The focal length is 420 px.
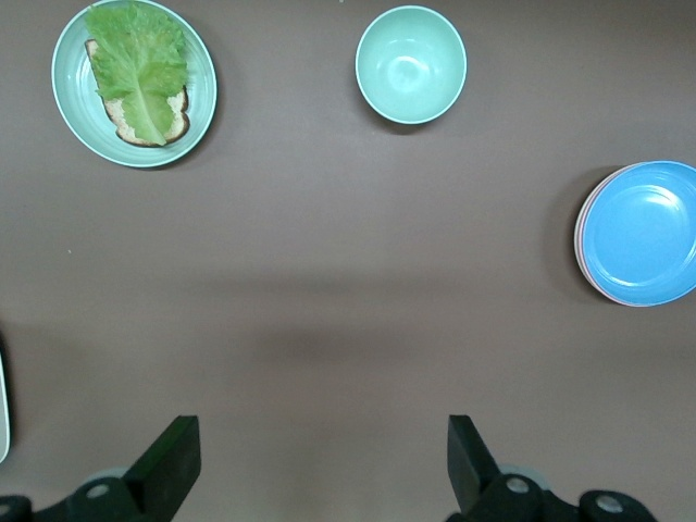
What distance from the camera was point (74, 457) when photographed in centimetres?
62.9

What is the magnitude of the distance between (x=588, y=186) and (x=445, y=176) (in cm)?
20.6

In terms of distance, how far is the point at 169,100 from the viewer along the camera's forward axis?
531mm

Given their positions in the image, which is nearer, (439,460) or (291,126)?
(291,126)

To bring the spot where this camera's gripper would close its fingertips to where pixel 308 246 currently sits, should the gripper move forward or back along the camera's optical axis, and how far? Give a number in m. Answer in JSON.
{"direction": "forward", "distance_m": 0.423}

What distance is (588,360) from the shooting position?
635 mm

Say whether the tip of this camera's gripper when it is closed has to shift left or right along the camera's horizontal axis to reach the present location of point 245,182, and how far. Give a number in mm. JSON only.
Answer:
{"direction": "left", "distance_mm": 133}

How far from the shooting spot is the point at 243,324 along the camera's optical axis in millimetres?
603

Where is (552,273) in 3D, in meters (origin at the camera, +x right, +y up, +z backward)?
(0.293, -0.011, -0.609)

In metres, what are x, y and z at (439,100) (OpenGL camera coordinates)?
(0.114, 0.212, -0.540)

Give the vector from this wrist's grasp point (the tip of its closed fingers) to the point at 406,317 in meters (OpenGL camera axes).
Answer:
(0.090, -0.012, -0.446)

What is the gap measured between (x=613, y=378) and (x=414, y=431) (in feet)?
1.038

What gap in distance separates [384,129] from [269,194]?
178mm

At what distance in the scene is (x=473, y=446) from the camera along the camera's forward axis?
0.125 m

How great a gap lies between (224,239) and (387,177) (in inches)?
9.45

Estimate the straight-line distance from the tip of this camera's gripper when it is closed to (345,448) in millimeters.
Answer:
526

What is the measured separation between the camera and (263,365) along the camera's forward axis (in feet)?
2.016

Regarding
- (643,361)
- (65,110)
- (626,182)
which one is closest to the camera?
(65,110)

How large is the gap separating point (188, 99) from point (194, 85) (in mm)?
19

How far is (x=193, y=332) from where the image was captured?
602 millimetres

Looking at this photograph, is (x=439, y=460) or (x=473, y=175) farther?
(x=439, y=460)

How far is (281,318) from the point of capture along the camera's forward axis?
0.603 metres

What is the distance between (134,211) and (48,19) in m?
0.254

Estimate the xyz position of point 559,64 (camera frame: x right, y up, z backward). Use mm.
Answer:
(279, 269, -559)

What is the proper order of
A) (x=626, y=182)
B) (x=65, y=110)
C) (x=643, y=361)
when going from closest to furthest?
1. (x=65, y=110)
2. (x=626, y=182)
3. (x=643, y=361)

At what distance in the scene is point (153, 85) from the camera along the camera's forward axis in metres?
0.516

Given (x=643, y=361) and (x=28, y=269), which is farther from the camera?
(x=643, y=361)
